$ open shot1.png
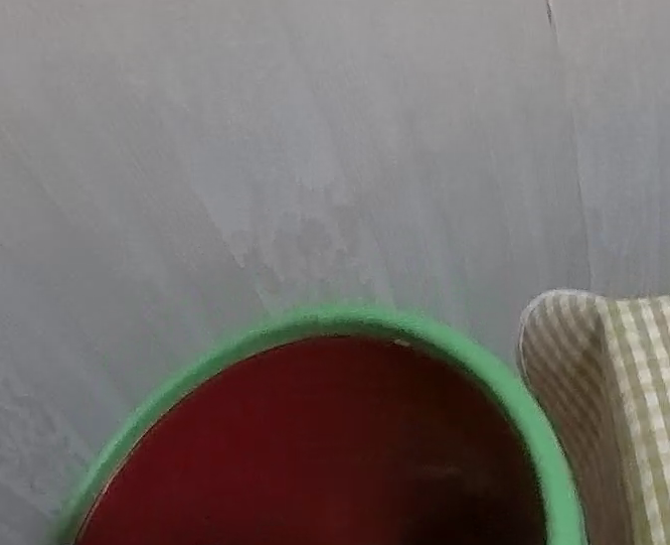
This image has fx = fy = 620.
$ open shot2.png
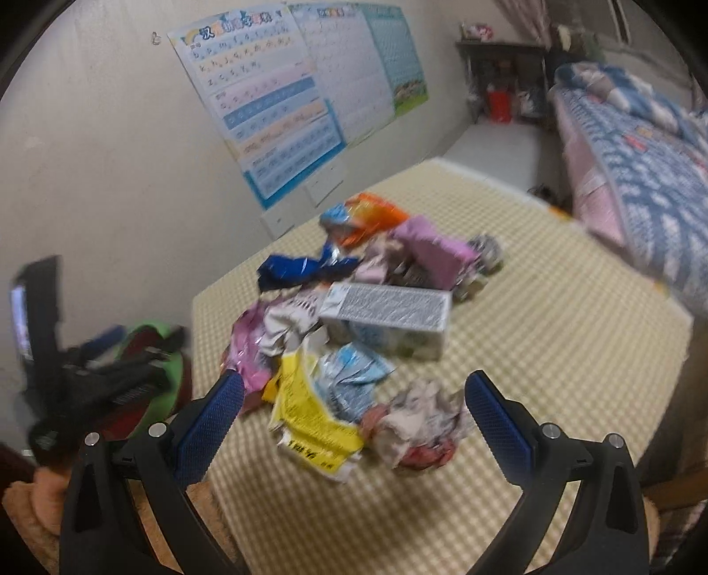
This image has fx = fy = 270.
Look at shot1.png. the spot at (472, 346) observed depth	24 cm
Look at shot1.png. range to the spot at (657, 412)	22 cm
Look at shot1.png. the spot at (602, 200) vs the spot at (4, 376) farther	the spot at (602, 200)
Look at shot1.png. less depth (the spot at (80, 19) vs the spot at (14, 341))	the spot at (80, 19)
